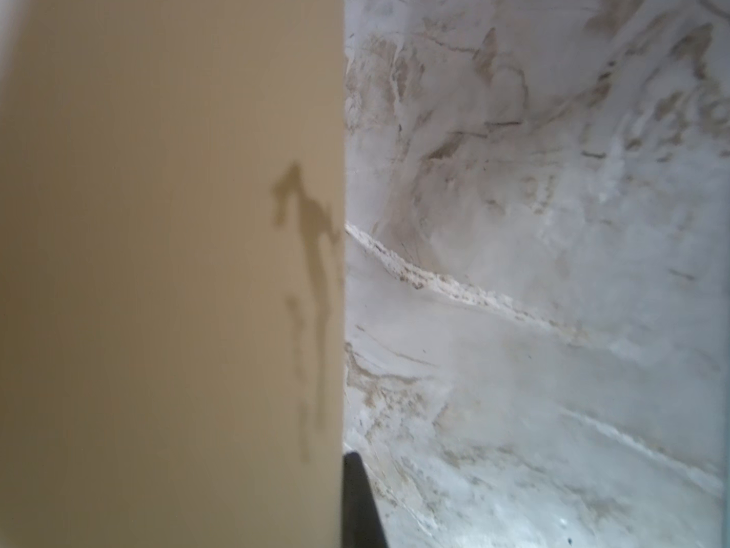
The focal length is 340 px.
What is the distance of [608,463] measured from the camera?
15.8cm

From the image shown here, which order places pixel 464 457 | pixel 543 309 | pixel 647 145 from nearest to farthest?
pixel 647 145, pixel 543 309, pixel 464 457

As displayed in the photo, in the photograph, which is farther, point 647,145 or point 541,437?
point 541,437

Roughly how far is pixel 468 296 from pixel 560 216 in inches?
2.18

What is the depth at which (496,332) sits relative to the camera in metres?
0.182

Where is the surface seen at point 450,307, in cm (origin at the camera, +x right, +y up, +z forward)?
(4.7, -1.7, 19.6)

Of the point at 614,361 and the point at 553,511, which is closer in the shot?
the point at 614,361

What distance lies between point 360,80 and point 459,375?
0.177 m

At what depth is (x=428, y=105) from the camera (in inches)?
7.58

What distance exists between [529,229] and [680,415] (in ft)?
0.290

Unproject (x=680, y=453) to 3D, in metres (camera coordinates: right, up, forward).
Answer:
(0.123, -0.066, 0.144)

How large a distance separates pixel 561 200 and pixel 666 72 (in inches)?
2.04

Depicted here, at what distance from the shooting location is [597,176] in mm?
151

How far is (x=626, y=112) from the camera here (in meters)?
0.143

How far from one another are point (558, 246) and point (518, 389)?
0.069m

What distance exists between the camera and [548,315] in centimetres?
16.7

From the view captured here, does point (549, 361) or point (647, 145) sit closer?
point (647, 145)

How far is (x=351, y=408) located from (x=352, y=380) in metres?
0.021

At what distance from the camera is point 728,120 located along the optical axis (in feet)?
0.418

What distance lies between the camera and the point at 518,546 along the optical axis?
18.6cm

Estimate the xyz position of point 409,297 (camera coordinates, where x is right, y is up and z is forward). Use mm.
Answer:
(26, -14, 211)

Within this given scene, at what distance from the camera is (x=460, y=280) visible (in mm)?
191

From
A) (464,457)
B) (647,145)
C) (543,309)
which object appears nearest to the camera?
(647,145)
